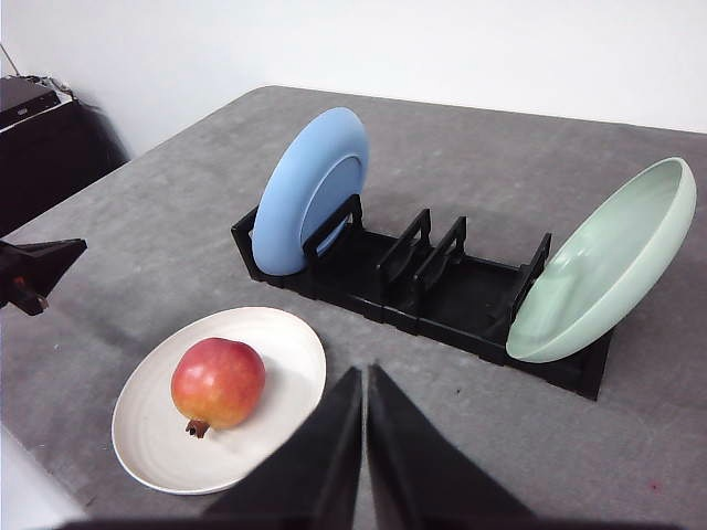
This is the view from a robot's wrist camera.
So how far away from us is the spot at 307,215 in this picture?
498 mm from the camera.
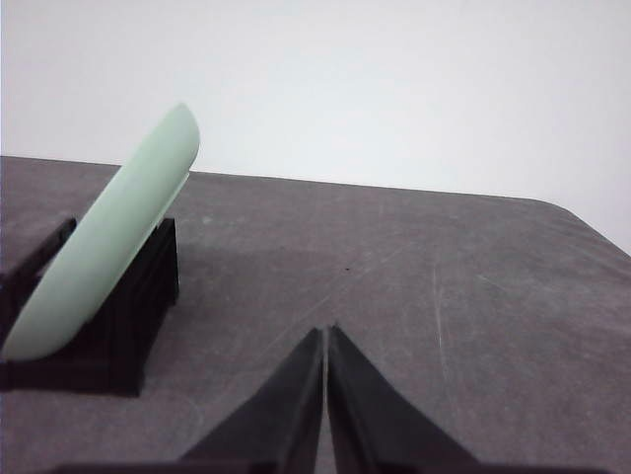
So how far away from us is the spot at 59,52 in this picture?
644 mm from the camera.
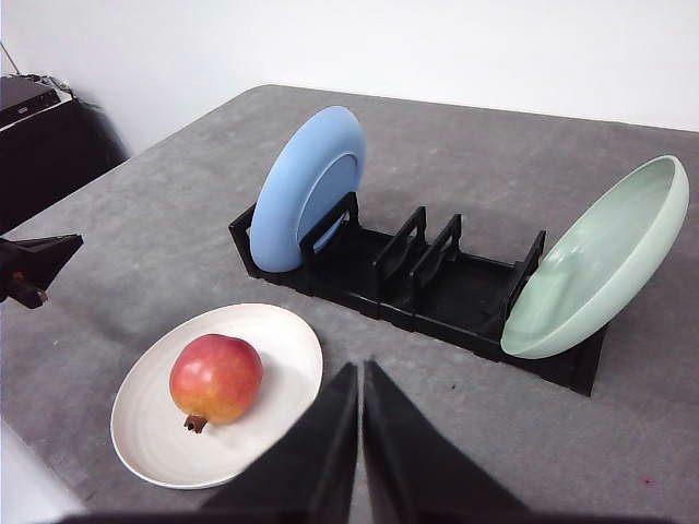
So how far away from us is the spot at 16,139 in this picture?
1448 mm from the camera.
